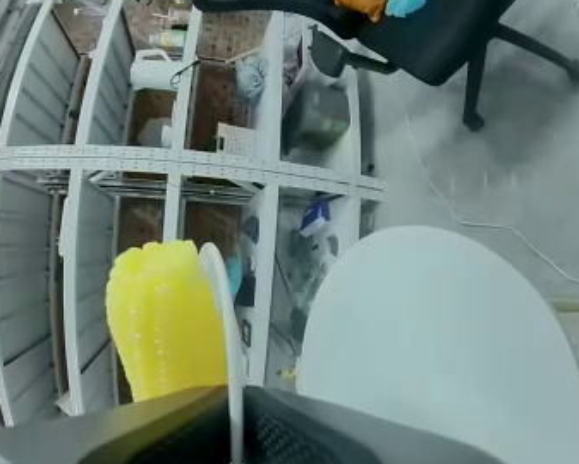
How much greater is the camera distance to point column 291, row 227 than to point column 442, row 236? A rough figure will do. Answer in a sentence. Answer: The gap is 1454 millimetres.
For this image, is the camera closer to the table at column 454, row 339 or not, when compared with point column 31, row 335? Answer: Yes.
For the log: distance between point column 442, row 236 and point column 291, row 227? A rough figure will do. Tell me briefly. Answer: Close to 1461 millimetres.
Give the depth of point column 353, row 217 relative to the camera. A rough figure will do. Tell me briefly. Answer: About 1243 millimetres from the camera.
Which is at less depth: point column 54, row 255 or point column 195, row 162? Answer in a sentence. Answer: I'd say point column 195, row 162.
Tell me the distance from the viewpoint to point column 33, row 59. A rough figure will do. Answer in a sentence. Answer: It's about 802 millimetres away.
What's the length of the vector from point column 195, row 162 to the table at column 454, row 339? A rough figure will do. Tell me briefly. Answer: About 1025 millimetres apart.
